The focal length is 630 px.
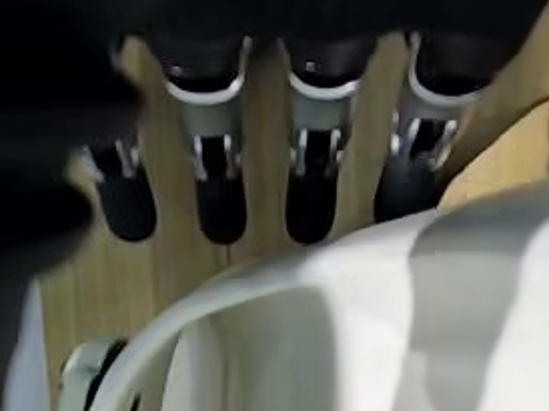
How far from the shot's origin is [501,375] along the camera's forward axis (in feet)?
0.443

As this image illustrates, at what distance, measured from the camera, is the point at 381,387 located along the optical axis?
0.151 m

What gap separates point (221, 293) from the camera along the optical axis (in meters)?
0.129

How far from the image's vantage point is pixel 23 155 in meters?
0.056

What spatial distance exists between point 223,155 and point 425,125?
45 millimetres

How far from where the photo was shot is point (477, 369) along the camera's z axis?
0.452 ft

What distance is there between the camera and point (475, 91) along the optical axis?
11.6 cm

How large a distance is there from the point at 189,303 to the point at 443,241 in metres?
0.053

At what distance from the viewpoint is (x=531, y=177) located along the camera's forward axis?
0.165 metres

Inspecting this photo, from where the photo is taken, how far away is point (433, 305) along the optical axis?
0.139m

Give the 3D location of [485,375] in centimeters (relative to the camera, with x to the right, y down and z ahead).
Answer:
(4.8, 3.8, 13.7)

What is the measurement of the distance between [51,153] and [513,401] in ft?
0.377

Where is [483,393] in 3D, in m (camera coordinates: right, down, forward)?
(0.048, 0.042, 0.138)

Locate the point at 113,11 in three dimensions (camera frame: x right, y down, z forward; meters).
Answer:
(-0.014, -0.016, 0.060)

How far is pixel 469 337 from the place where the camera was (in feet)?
0.450
